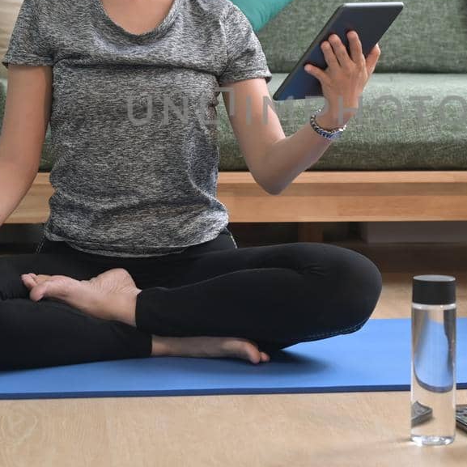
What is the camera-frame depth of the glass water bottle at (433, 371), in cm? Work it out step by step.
Edge pixels: (434, 274), (433, 446)
True size across the view ~ 20.3 cm
Size in the image = sqrt((434 - 433)**2 + (446 - 274)**2) = 172 px
Focal length ~ 1250 px
Distance from the camera = focal length * true size / size in the image = 1250 * 20.3 / 172 = 147.5 cm
